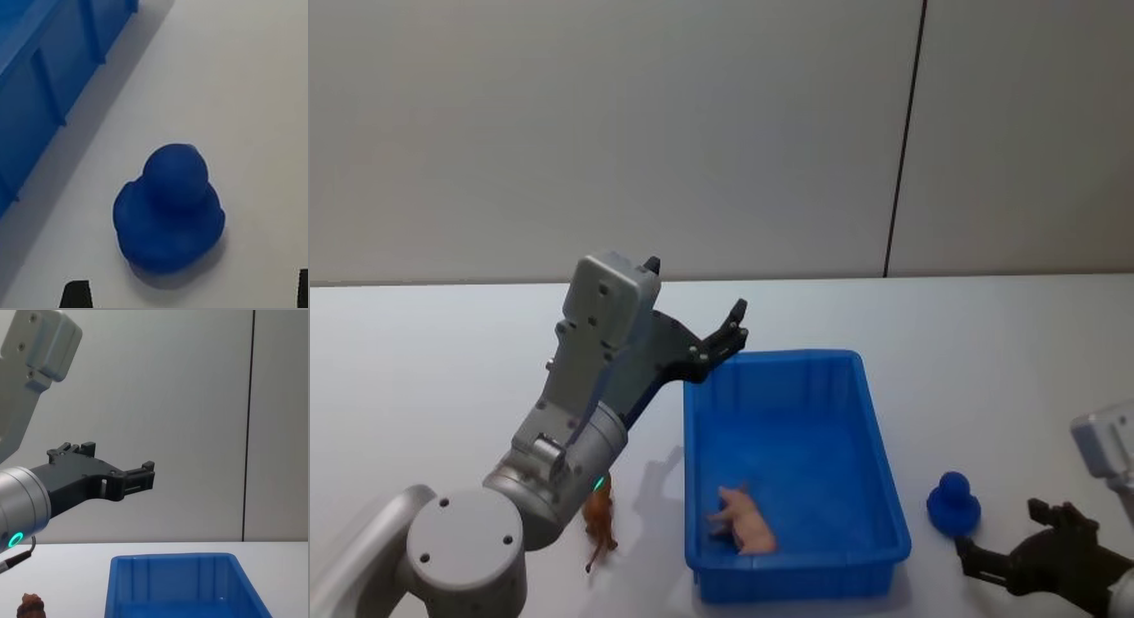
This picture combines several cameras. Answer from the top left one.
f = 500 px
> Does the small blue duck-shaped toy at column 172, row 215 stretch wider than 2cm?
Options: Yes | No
Yes
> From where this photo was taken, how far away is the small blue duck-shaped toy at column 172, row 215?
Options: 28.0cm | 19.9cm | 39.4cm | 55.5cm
19.9cm
